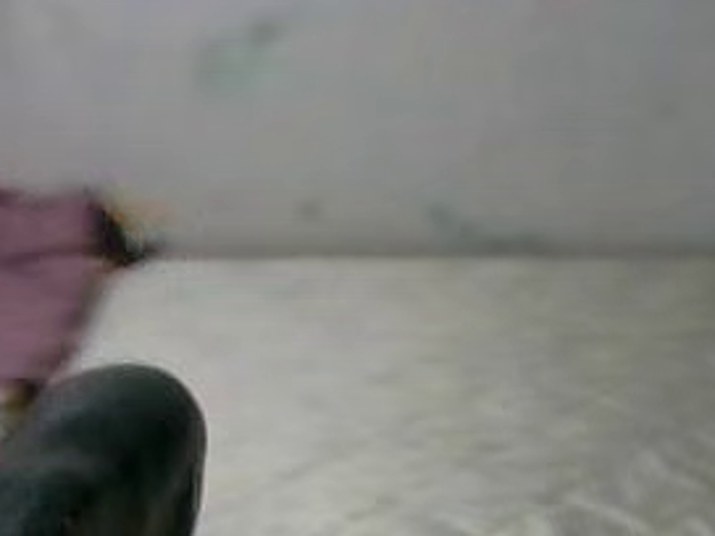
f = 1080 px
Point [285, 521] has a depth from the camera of 34.5 inches.
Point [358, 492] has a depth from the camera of 36.1 inches.
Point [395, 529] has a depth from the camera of 33.9 inches.
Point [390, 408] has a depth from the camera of 42.0 inches.
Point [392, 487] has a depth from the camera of 36.2 inches.
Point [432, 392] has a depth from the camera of 43.5 inches.
